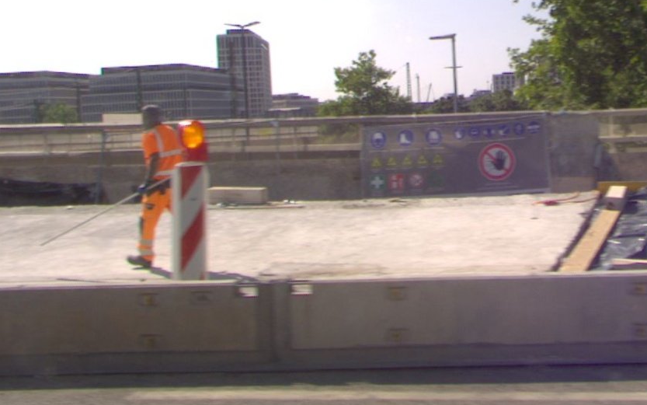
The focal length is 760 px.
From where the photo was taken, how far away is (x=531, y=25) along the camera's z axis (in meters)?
19.1

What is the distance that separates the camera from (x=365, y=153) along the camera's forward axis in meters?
14.3

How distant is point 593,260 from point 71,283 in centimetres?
547

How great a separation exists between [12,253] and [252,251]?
3.11 metres

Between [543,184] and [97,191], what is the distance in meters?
8.45

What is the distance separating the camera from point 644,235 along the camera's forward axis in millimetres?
8980

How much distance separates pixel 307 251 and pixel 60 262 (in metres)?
2.82

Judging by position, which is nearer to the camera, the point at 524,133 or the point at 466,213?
the point at 466,213

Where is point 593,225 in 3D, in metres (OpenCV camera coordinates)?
(3.71, 0.34, 10.19)

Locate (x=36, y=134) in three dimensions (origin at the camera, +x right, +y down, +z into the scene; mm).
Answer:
(-5330, -1287, 15931)

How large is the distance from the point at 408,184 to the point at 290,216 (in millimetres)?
2946

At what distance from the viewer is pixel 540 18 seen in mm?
18925

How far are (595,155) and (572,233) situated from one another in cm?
459

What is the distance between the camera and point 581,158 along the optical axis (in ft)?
44.1

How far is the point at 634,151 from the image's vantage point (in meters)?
13.3

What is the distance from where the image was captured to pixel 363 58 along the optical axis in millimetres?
58967

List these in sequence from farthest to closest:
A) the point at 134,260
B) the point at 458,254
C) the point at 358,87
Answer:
the point at 358,87, the point at 134,260, the point at 458,254

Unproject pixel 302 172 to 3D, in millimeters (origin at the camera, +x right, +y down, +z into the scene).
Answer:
(-351, -554, 14703)

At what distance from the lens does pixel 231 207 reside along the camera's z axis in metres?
13.2

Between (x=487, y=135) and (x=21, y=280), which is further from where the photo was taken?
(x=487, y=135)

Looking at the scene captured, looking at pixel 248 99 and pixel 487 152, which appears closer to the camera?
pixel 487 152

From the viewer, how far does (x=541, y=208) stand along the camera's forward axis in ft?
36.7

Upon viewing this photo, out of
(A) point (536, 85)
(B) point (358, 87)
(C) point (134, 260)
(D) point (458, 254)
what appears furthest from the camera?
(B) point (358, 87)
